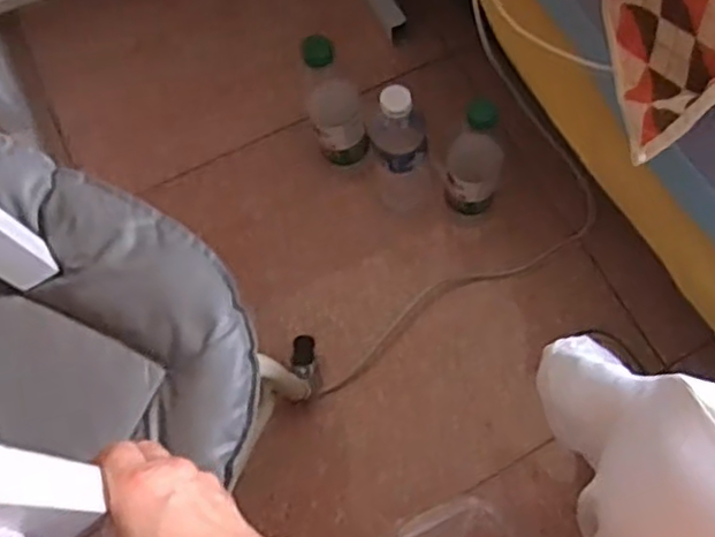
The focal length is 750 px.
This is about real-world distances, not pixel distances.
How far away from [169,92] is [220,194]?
0.19 m

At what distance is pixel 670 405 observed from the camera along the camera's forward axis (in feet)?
1.12

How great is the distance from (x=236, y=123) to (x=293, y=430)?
41.8 centimetres

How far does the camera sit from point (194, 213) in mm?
970

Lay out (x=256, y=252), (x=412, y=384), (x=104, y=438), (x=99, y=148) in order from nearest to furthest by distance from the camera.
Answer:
(x=104, y=438)
(x=412, y=384)
(x=256, y=252)
(x=99, y=148)

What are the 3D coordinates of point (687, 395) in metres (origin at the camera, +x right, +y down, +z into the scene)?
(0.154, 0.059, 0.336)

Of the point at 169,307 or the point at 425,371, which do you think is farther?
the point at 425,371

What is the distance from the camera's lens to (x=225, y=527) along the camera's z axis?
0.44 metres

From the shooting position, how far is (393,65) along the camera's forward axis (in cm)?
101.9

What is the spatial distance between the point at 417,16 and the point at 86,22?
0.47 m

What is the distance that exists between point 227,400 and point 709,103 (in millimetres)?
407

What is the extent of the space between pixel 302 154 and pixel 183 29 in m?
0.28

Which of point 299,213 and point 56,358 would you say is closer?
point 56,358

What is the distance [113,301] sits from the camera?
2.017ft

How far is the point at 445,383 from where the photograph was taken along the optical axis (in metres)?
0.86

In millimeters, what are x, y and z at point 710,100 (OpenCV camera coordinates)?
(235, -112, 461)

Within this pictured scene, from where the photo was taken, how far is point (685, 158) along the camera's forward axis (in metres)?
0.58

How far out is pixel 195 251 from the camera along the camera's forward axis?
631 mm

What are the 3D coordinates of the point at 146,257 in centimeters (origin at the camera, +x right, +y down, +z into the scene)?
(-16.2, -1.2, 62.4)

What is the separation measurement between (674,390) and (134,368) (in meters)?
0.40

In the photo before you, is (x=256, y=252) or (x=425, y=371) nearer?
(x=425, y=371)

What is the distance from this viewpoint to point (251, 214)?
96.9cm

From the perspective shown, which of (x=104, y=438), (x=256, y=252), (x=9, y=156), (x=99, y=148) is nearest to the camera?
(x=104, y=438)
